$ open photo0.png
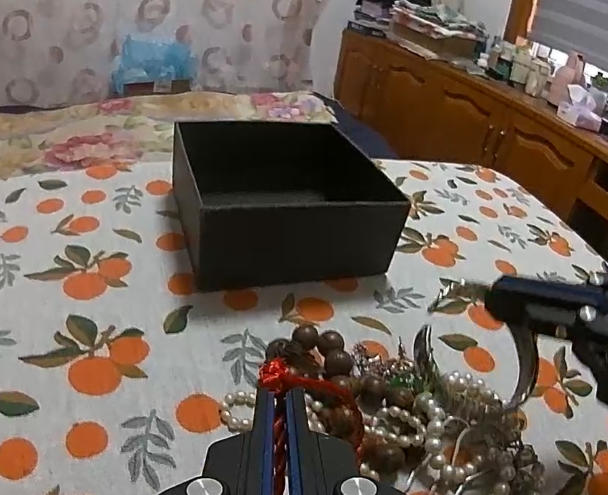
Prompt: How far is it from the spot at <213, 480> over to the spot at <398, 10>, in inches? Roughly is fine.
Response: roughly 82 inches

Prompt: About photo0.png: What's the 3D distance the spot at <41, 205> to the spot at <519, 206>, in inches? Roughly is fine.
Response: roughly 18 inches

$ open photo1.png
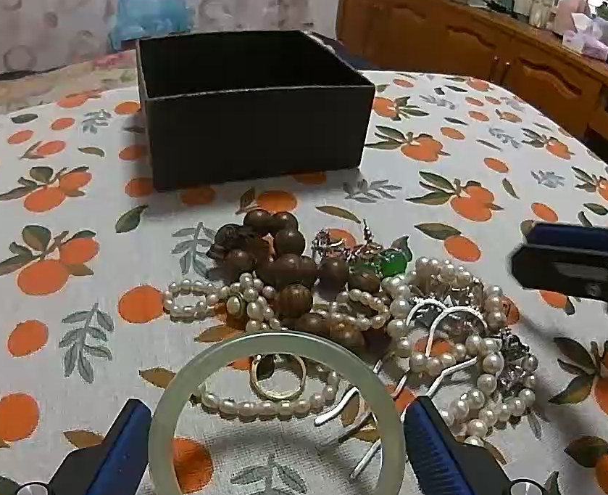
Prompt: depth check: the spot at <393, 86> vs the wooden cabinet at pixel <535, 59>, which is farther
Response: the wooden cabinet at pixel <535, 59>

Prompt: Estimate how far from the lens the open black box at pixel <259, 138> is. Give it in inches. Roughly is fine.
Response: roughly 9 inches

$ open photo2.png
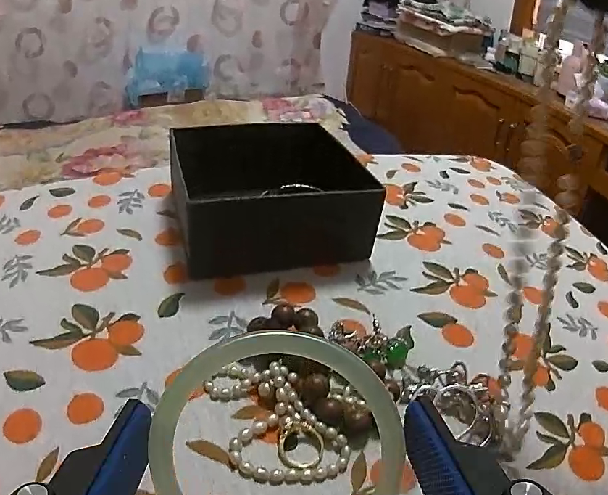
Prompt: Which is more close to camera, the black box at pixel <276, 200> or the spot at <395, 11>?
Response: the black box at pixel <276, 200>

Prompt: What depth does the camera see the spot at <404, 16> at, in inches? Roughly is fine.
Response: roughly 72 inches

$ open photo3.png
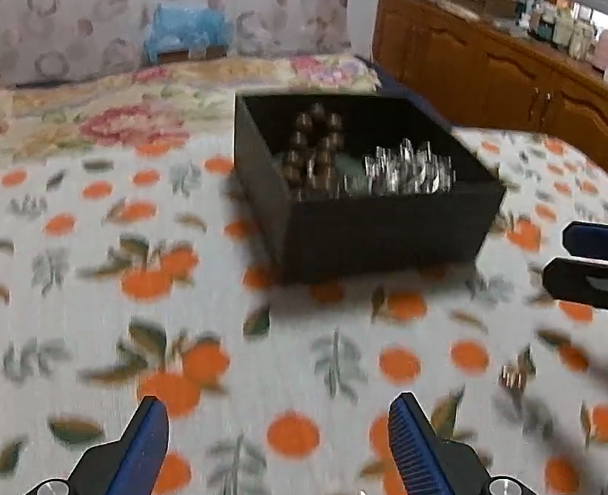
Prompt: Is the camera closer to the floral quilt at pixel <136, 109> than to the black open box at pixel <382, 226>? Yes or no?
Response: no

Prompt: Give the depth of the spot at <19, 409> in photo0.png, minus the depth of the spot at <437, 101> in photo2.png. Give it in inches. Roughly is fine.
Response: -64 inches

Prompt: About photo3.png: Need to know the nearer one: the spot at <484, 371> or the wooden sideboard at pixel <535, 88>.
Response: the spot at <484, 371>

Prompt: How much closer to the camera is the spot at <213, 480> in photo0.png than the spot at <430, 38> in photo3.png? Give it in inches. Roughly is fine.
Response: 69 inches

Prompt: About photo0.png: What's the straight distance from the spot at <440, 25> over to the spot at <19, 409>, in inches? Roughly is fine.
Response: roughly 75 inches

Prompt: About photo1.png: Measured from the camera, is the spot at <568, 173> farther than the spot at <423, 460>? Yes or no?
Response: yes

